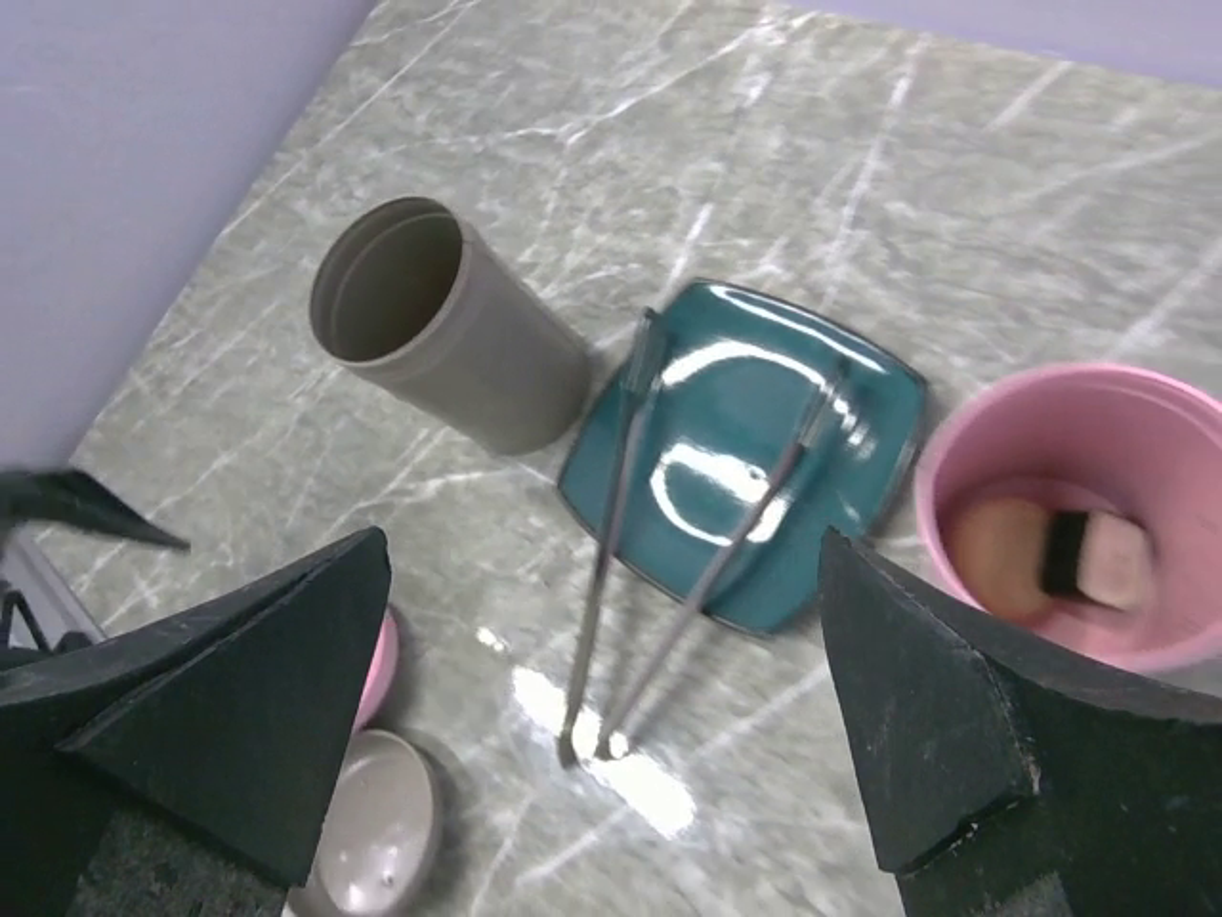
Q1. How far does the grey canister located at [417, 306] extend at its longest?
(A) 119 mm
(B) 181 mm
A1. B

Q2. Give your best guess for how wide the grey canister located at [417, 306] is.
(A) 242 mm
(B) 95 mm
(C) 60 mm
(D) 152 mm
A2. B

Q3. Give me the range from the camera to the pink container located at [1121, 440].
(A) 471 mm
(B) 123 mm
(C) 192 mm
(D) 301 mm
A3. D

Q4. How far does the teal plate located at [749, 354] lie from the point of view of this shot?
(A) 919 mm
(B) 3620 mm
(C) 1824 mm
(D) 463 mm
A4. D

